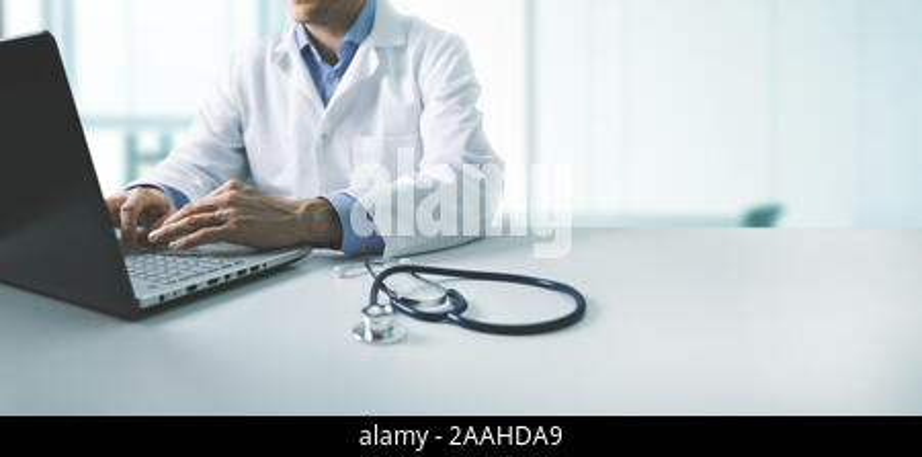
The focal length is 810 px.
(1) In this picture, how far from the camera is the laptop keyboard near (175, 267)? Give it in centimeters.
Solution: ~91.5cm
